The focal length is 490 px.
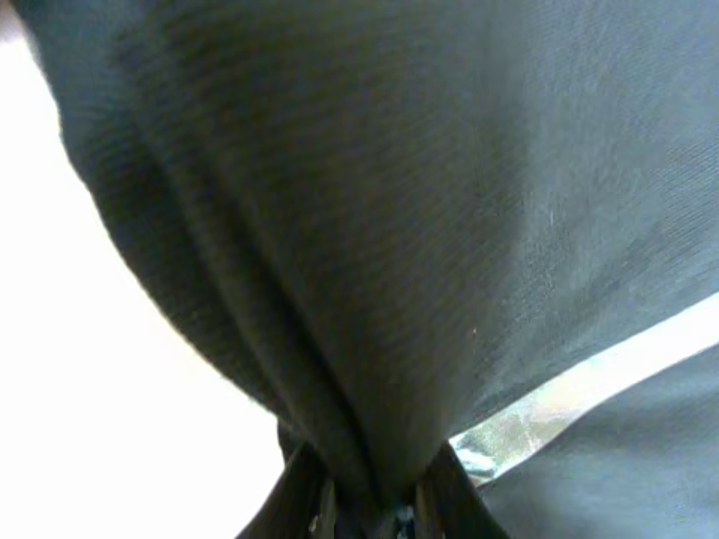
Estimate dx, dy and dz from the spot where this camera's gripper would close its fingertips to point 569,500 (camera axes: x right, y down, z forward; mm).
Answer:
(83, 60, 100)

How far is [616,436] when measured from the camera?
0.616 feet

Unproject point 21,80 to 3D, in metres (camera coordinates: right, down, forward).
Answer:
(-0.073, -0.041, 0.106)

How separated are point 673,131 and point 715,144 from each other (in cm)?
2.0

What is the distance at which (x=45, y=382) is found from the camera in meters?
0.130

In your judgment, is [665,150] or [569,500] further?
[569,500]

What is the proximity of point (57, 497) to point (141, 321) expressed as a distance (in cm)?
5.9

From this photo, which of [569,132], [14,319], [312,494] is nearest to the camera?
[312,494]

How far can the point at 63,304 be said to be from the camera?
0.125m

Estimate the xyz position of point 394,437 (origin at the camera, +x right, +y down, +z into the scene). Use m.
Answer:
(0.006, 0.029, 0.084)

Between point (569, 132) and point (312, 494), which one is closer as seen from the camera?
point (312, 494)

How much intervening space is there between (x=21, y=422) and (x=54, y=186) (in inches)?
2.58

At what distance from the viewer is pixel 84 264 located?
0.405 ft

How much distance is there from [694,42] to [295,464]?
172 millimetres

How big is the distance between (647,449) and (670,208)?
0.099 meters

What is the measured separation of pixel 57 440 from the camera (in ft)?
0.444

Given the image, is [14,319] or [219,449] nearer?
[14,319]

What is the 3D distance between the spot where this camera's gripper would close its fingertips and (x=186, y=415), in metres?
0.072

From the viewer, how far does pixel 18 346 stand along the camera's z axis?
126mm

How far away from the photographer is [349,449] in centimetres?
8.1

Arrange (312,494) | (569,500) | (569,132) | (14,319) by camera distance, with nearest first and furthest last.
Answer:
(312,494)
(14,319)
(569,132)
(569,500)

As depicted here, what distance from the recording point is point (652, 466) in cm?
19.6

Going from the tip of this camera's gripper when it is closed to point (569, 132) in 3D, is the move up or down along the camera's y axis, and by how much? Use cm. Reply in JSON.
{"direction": "up", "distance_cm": 7.7}

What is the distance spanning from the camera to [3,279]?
0.120 meters

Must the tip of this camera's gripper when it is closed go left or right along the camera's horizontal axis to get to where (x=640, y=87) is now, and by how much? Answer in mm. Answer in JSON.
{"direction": "right", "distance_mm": 87}

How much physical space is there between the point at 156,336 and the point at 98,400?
2.5 centimetres

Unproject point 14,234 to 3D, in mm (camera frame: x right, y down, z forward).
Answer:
(-83, -8, 118)
